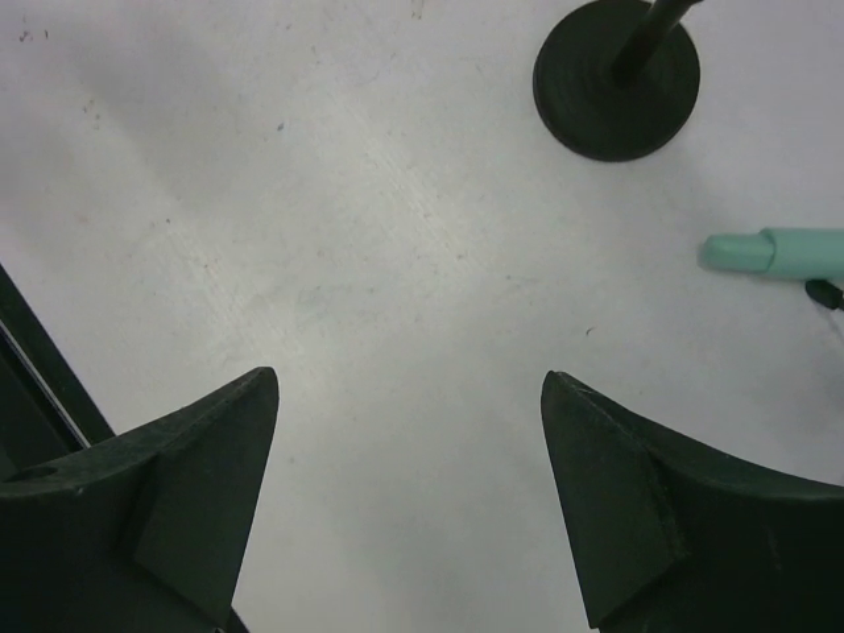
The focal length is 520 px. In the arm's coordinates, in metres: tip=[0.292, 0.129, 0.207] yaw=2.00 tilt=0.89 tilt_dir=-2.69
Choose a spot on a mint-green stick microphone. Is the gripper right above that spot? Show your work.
Mint-green stick microphone: pixel (778, 249)
Spot straight below the gripper: (422, 349)
Offset right in the image ≈ 0.223 m
Offset up in the image ≈ 0.064 m
Image right, in the arm's axes = (cos(yaw), sin(yaw)) = (cos(2.00), sin(2.00)) = (-0.416, 0.909)
Image up, in the arm's axes = (-sin(yaw), cos(yaw)) = (-0.909, -0.416)
Move = offset right × image right + offset up × image up = 0.223 × (-0.416, 0.909) + 0.064 × (-0.909, -0.416) = (-0.151, 0.176) m
Target = tip + move = (0.292, 0.129) + (-0.151, 0.176) = (0.141, 0.305) m
Length of the move = √((-0.151)² + 0.176²) = 0.232 m
Lined up (within 0.02 m)? 0.232 ≥ 0.02, so no
